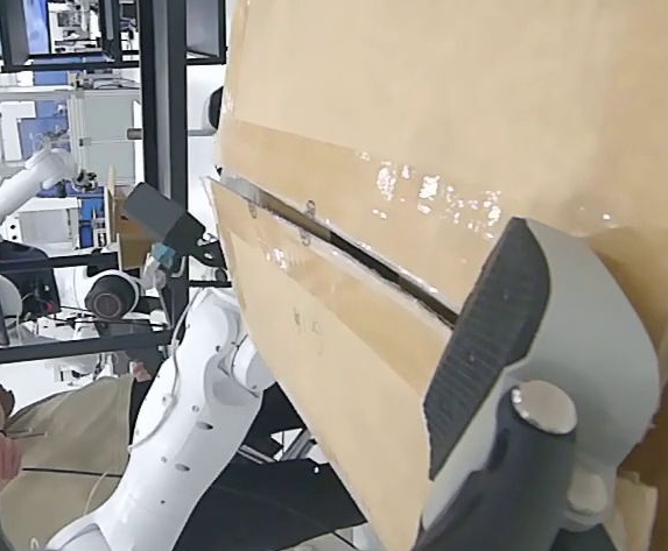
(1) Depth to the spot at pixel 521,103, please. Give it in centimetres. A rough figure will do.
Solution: approx. 12 cm
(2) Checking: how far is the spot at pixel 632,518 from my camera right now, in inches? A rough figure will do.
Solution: approx. 5 in
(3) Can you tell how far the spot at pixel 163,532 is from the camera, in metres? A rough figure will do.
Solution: approx. 0.55 m
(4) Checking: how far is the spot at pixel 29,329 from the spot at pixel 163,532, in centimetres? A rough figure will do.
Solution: approx. 108 cm
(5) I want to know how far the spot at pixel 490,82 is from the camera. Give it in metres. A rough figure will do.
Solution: approx. 0.13 m
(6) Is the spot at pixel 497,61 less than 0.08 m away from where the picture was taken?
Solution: no
